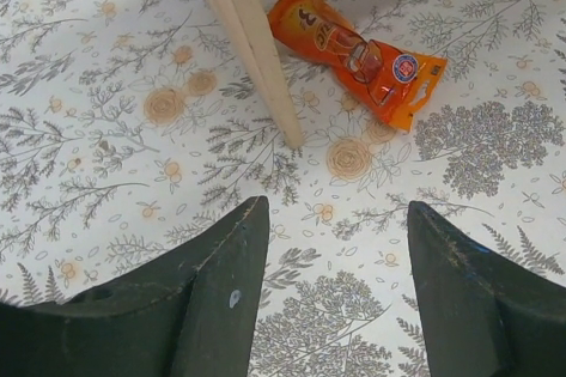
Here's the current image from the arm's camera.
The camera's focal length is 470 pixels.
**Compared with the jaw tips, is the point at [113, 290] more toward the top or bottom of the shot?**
bottom

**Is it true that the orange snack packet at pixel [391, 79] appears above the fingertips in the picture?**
yes

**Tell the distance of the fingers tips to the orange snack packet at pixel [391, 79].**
~10.7 inches

